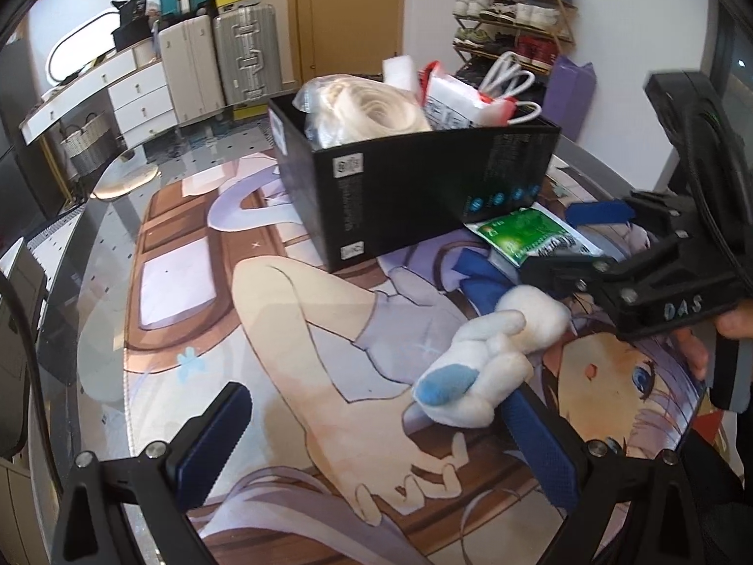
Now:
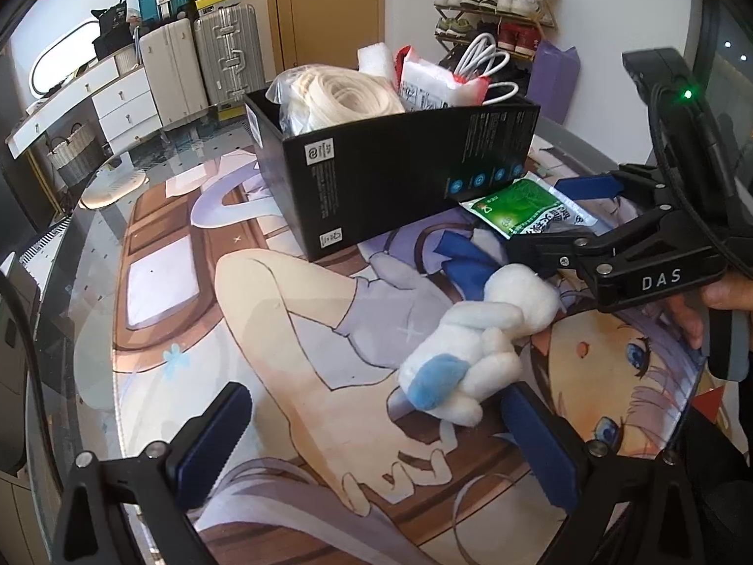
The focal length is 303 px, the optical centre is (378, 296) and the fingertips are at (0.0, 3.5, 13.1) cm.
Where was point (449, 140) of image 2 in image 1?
[472, 159]
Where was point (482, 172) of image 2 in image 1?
[501, 192]
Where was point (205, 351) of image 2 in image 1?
[220, 357]
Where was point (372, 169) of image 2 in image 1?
[398, 185]
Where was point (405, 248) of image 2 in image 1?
[424, 264]
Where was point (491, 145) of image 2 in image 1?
[511, 165]
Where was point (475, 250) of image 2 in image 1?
[492, 269]
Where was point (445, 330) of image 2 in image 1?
[459, 344]
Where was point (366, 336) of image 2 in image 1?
[384, 351]
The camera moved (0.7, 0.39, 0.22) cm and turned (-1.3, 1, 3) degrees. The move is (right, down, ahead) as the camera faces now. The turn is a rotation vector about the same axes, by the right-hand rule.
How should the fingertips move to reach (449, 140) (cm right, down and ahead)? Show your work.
In image 1: (472, 159)
Lens distortion: too large to triangulate
Depth by eye ≈ 14.7 cm
Right of the camera ≈ 3.9 cm
Down from the camera ≈ -8.6 cm
From the fingertips = (right, down, depth) - fingertips = (3.9, -8.6, 14.7) - (0.0, 3.5, 13.1) = (3.9, -12.1, 1.6) cm
Between the fingers? no
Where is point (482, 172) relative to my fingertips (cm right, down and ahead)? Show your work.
In image 1: (501, 192)
Lens distortion: too large to triangulate
Depth by eye ≈ 18.2 cm
Right of the camera ≈ 7.0 cm
Down from the camera ≈ -8.3 cm
From the fingertips = (right, down, depth) - fingertips = (7.0, -8.3, 18.2) - (0.0, 3.5, 13.1) = (7.0, -11.8, 5.1) cm
Between the fingers? no
